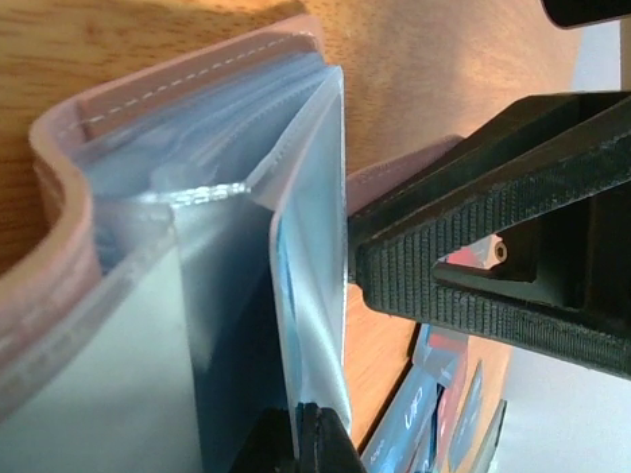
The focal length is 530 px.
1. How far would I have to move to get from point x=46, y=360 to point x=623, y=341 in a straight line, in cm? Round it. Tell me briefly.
Roughly 12 cm in a straight line.
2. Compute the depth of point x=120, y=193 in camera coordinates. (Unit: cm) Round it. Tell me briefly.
Depth: 6 cm.
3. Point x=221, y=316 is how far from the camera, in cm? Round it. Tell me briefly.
The camera is 8 cm from point x=221, y=316.
